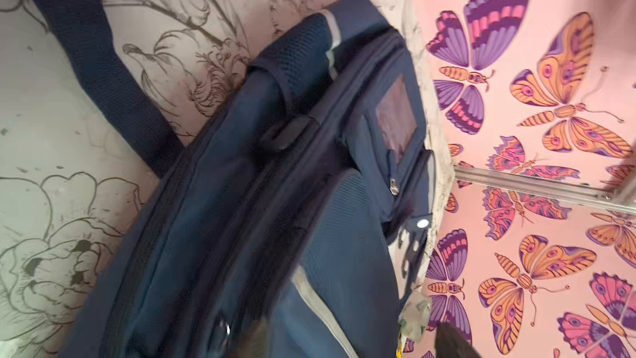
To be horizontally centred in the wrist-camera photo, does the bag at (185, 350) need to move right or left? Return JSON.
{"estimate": "right"}
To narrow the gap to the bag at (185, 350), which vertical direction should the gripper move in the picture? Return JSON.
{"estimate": "down"}
